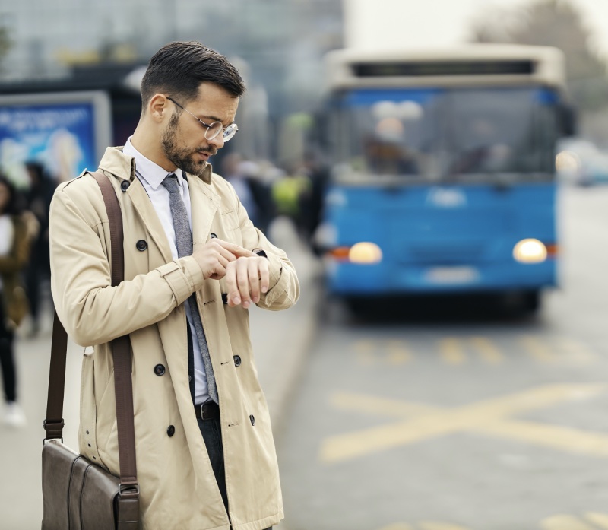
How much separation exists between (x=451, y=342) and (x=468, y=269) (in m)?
0.97

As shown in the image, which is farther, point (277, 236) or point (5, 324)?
point (277, 236)

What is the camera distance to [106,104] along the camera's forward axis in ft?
24.0

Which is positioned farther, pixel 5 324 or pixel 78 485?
pixel 5 324

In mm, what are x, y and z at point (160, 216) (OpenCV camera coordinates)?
(-335, -114, 2312)

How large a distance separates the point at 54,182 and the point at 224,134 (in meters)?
8.89

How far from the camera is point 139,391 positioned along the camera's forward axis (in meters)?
2.20

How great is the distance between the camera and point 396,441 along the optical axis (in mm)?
6277

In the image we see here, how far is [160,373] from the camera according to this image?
221cm

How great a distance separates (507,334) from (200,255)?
27.7 ft

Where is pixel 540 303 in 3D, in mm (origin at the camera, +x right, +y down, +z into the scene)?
(2740, 449, 11453)

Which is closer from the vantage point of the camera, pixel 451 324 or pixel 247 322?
pixel 247 322

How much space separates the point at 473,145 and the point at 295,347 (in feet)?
10.1

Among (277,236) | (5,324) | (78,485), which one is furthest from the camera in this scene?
(277,236)

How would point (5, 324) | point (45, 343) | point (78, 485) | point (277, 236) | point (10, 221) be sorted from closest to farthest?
point (78, 485) < point (5, 324) < point (10, 221) < point (45, 343) < point (277, 236)

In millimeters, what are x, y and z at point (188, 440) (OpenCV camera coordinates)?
(-259, 392, 2211)

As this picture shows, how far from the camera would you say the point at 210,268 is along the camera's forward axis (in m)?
2.18

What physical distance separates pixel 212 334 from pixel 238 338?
0.11 m

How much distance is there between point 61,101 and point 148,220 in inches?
226

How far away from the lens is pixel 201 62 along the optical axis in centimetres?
223

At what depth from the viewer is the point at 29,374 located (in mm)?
8180

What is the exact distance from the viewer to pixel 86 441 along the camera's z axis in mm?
2328

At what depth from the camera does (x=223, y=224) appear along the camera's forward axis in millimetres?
2410
